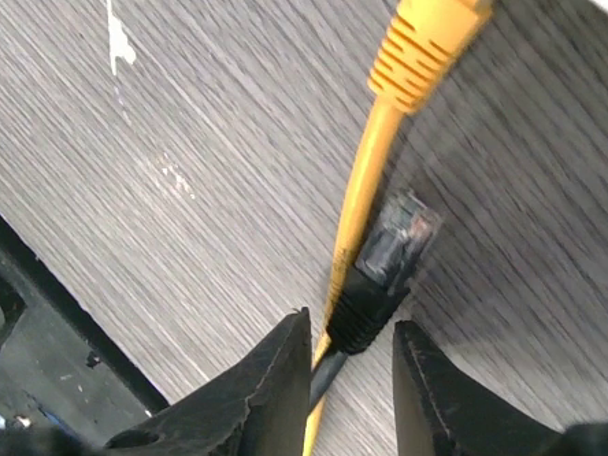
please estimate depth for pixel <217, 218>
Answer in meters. Depth: 0.166 m.
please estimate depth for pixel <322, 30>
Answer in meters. Depth: 0.126 m.
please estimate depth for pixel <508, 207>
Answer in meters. Depth: 0.120 m.
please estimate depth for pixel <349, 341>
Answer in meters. Depth: 0.146 m.
